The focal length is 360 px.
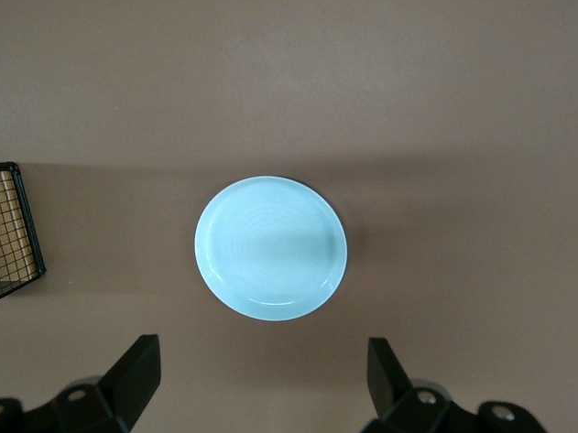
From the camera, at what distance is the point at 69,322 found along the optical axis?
0.507 m

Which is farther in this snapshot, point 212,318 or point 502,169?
point 212,318

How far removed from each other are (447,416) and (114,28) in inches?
18.31

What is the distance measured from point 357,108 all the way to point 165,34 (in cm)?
22.7

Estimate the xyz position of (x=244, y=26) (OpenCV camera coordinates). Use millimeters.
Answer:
(-48, -204, 378)

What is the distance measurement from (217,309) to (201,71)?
29.8cm

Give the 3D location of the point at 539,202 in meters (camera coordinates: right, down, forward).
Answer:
(0.278, -0.015, 0.389)

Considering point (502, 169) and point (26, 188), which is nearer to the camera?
point (502, 169)

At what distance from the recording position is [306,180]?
16.34 inches

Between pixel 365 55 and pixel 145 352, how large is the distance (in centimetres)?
35.1

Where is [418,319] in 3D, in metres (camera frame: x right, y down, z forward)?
(0.162, 0.129, 0.442)

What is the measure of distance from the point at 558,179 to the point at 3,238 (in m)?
0.662

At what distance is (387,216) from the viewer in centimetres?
41.4

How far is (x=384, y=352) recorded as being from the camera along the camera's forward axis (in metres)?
0.131

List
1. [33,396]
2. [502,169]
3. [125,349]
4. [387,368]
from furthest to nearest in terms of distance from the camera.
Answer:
[33,396] > [125,349] > [502,169] > [387,368]

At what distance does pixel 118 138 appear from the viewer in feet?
1.402

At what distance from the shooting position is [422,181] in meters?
0.398

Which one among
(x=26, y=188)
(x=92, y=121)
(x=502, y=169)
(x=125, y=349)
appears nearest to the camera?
(x=502, y=169)

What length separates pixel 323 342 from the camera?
467 millimetres

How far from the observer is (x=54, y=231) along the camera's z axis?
0.471 metres

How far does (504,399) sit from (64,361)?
62.1cm

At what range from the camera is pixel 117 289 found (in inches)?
19.03

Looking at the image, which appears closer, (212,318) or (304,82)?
(304,82)
